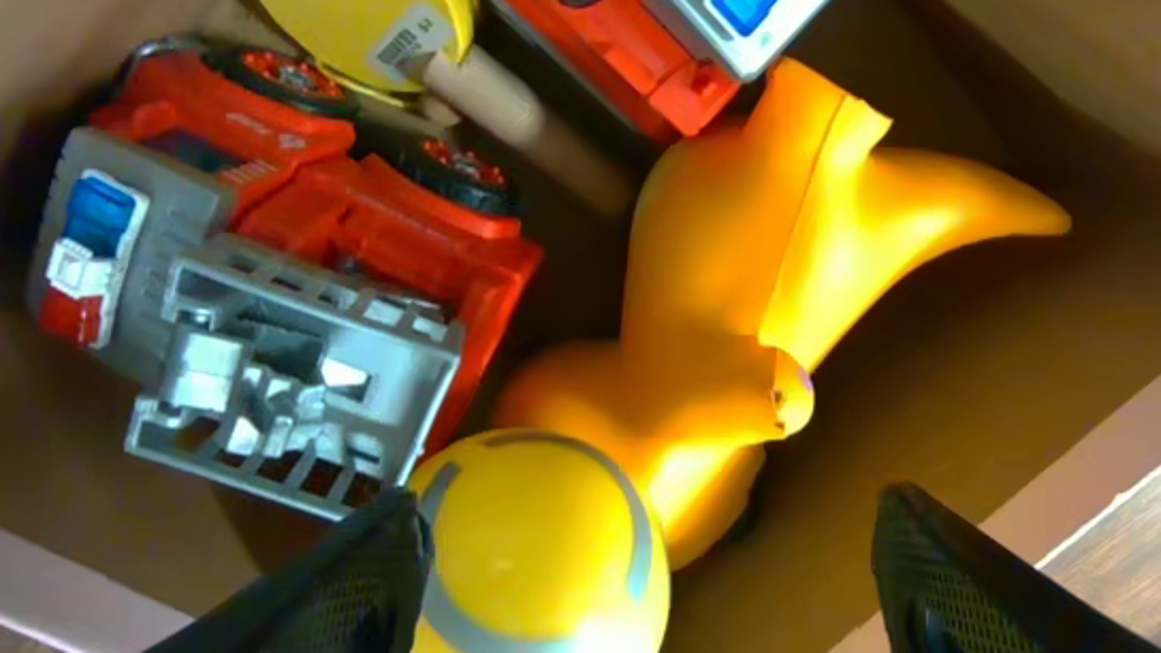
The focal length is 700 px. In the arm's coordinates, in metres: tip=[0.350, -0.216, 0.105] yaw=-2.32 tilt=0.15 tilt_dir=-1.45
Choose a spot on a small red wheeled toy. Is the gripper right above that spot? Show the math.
Small red wheeled toy: at (284, 267)
Where the gripper would land: (623, 333)
Error right in the picture ≈ -0.056 m
Error up in the picture ≈ 0.027 m
Picture right, in the arm's axes = (cos(yaw), sin(yaw)) = (cos(-2.32), sin(-2.32)) = (-0.681, -0.732)
Picture up, in the arm's axes = (-sin(yaw), cos(yaw)) = (0.732, -0.681)
Move = error right · picture right + error up · picture up = -0.056 · (-0.681, -0.732) + 0.027 · (0.732, -0.681) = (0.058, 0.023) m
Target = tip + move = (0.350, -0.216) + (0.058, 0.023) = (0.408, -0.193) m
Length of the move = √(0.058² + 0.023²) = 0.062 m
Lined up (within 0.02 m)? 0.062 ≥ 0.02, so no
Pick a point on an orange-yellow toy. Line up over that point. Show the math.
Orange-yellow toy: at (788, 218)
Where the gripper would land: (623, 333)
Error right in the picture ≈ 0.033 m
Error up in the picture ≈ 0.029 m
Picture right, in the arm's axes = (cos(yaw), sin(yaw)) = (cos(-2.32), sin(-2.32)) = (-0.681, -0.732)
Picture up, in the arm's axes = (-sin(yaw), cos(yaw)) = (0.732, -0.681)
Move = error right · picture right + error up · picture up = 0.033 · (-0.681, -0.732) + 0.029 · (0.732, -0.681) = (-0.001, -0.044) m
Target = tip + move = (0.350, -0.216) + (-0.001, -0.044) = (0.349, -0.260) m
Length of the move = √((-0.001)² + (-0.044)²) = 0.044 m
Lined up before moving (within 0.02 m)? 0.044 ≥ 0.02, so no
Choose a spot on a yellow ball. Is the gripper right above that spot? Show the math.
Yellow ball: at (547, 585)
Where the gripper would land: (623, 333)
Error right in the picture ≈ -0.015 m
Error up in the picture ≈ -0.021 m
Picture right, in the arm's axes = (cos(yaw), sin(yaw)) = (cos(-2.32), sin(-2.32)) = (-0.681, -0.732)
Picture up, in the arm's axes = (-sin(yaw), cos(yaw)) = (0.732, -0.681)
Move = error right · picture right + error up · picture up = -0.015 · (-0.681, -0.732) + (-0.021) · (0.732, -0.681) = (-0.005, 0.025) m
Target = tip + move = (0.350, -0.216) + (-0.005, 0.025) = (0.345, -0.191) m
Length of the move = √((-0.005)² + 0.025²) = 0.025 m
Lined up (within 0.02 m)? 0.025 ≥ 0.02, so no
